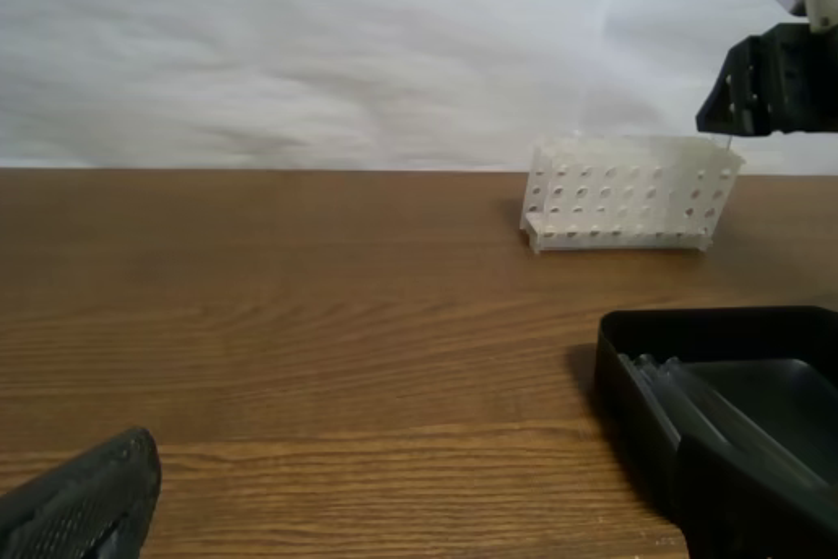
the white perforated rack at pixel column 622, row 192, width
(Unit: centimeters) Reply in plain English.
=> For the white perforated rack at pixel column 622, row 192, the width is 9.7 cm.
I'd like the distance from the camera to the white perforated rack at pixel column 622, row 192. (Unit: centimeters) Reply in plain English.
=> The white perforated rack at pixel column 622, row 192 lies at roughly 45.8 cm from the camera.
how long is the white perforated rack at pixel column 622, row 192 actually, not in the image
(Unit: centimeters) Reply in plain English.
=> In the real world, the longest dimension of the white perforated rack at pixel column 622, row 192 is about 18.1 cm.
